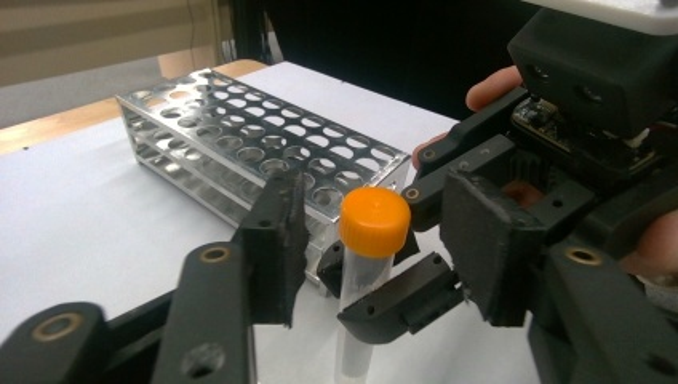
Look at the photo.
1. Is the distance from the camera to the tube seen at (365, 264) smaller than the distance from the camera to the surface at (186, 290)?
no
